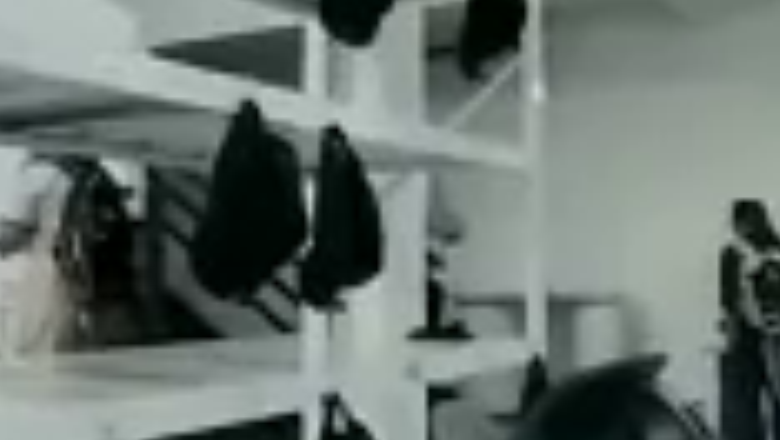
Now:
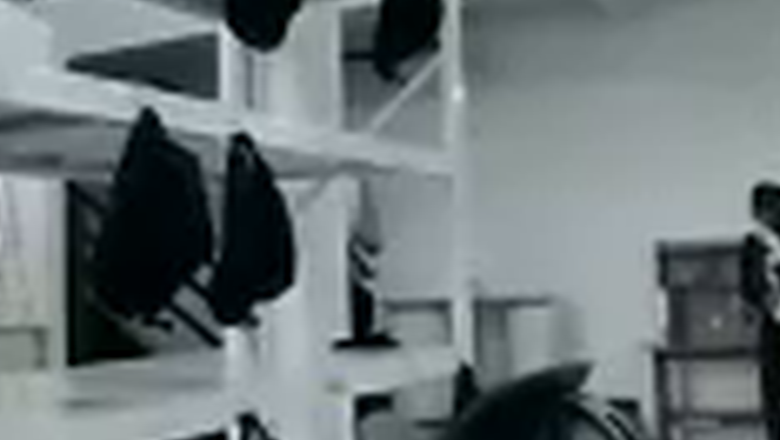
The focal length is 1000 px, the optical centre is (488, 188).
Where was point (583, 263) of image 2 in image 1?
[654, 261]
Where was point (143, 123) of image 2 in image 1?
[243, 113]
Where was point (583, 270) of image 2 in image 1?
[654, 268]
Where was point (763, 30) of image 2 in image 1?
out of view
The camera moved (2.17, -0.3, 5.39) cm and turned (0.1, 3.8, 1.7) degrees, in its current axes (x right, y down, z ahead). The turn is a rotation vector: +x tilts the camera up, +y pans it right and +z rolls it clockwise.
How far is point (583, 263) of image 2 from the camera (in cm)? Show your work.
In image 1: (654, 261)
Lens distortion: small
Corrected for the turn = (654, 261) rotated by (-0.1, -3.8, -1.7) degrees = (589, 258)
Disparity in x = 589 − 583 = 6 px, too small to triangulate
Depth ≈ 495.7 cm
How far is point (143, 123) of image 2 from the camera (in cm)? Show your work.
In image 1: (243, 113)
Lens distortion: too large to triangulate
Depth ≈ 123.7 cm
